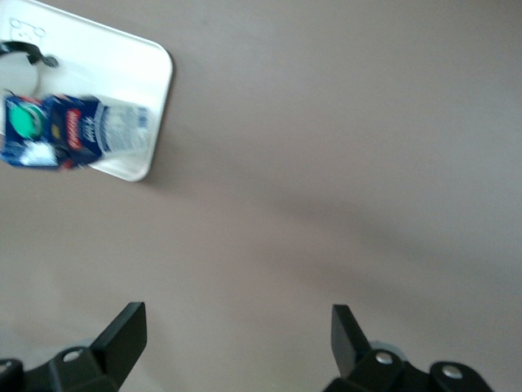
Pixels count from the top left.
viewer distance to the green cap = 31.5 cm
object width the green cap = 3.2 cm
